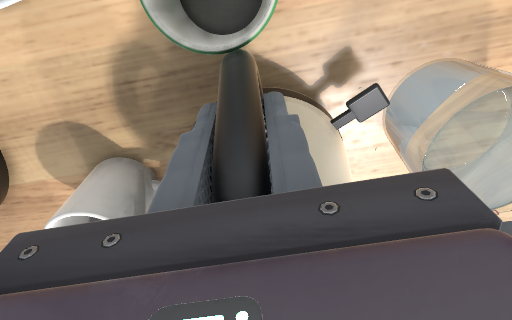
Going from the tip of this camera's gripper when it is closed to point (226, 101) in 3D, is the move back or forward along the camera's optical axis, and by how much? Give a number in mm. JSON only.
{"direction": "back", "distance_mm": 37}

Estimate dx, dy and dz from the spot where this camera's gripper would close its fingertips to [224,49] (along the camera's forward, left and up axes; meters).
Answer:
(0.000, 0.012, 0.040)

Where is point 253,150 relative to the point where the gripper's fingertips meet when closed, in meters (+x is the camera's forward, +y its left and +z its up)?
(-0.063, -0.006, -0.022)

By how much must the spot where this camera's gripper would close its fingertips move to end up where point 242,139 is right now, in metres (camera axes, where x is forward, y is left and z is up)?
(-0.060, -0.001, -0.017)

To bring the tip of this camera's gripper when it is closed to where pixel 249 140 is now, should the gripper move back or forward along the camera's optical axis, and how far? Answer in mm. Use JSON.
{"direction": "back", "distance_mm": 59}

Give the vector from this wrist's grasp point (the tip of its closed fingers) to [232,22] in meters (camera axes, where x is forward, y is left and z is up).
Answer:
(0.076, 0.013, 0.088)

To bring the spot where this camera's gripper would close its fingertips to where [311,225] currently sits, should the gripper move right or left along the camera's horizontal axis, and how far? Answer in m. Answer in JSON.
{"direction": "right", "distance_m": 0.018}

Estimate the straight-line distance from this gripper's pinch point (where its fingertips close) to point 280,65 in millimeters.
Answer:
127

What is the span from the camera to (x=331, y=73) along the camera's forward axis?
295 mm

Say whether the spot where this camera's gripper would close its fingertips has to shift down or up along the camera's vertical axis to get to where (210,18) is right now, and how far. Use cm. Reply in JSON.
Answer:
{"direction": "up", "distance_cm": 9.1}

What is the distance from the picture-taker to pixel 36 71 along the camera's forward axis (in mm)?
289

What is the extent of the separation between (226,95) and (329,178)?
9.8 cm

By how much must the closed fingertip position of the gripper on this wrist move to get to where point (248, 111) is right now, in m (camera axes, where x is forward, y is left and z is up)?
(-0.044, -0.003, -0.004)

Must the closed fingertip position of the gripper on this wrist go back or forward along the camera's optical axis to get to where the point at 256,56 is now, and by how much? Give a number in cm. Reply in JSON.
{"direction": "forward", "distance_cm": 10.2}

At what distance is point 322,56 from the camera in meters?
0.287

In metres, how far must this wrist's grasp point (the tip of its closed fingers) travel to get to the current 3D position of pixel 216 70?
0.126

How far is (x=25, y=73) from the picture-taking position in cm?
29.0

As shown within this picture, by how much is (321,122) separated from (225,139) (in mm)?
147

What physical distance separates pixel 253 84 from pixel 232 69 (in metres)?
0.016

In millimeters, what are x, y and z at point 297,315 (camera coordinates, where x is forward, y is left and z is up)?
(48, -6, -24)
